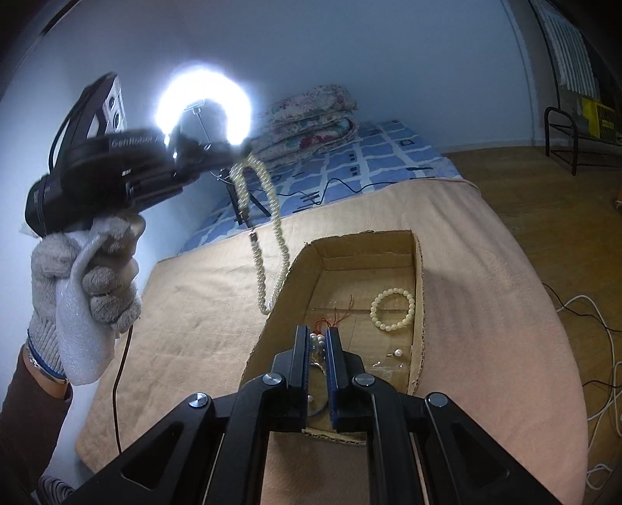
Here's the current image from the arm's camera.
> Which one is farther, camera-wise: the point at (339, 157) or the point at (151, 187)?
point at (339, 157)
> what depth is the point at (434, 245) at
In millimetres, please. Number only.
351
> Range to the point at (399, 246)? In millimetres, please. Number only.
325
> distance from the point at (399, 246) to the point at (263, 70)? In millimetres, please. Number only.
1518
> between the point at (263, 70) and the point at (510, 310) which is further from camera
point at (263, 70)
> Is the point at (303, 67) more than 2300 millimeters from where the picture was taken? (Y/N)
N
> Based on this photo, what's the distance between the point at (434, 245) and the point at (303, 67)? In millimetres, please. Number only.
1433
